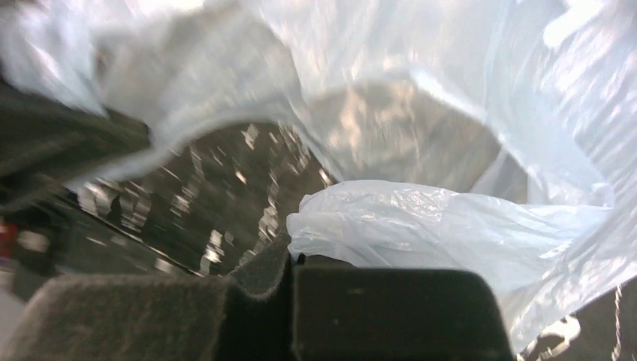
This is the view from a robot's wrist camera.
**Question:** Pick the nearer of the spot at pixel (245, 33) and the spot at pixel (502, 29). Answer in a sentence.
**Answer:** In the comparison between the spot at pixel (245, 33) and the spot at pixel (502, 29), the closer to the camera is the spot at pixel (502, 29).

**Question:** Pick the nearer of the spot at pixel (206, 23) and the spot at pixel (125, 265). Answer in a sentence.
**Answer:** In the comparison between the spot at pixel (206, 23) and the spot at pixel (125, 265), the closer to the camera is the spot at pixel (206, 23).

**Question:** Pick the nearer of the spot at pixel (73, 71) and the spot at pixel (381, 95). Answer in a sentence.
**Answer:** In the comparison between the spot at pixel (73, 71) and the spot at pixel (381, 95), the closer to the camera is the spot at pixel (73, 71).

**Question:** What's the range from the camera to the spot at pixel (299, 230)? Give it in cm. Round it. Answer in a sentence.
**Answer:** From where the picture was taken, the spot at pixel (299, 230) is about 12 centimetres away.

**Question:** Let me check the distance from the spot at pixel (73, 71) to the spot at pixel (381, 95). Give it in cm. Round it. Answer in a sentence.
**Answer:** Taking depth into account, the spot at pixel (73, 71) and the spot at pixel (381, 95) are 18 centimetres apart.

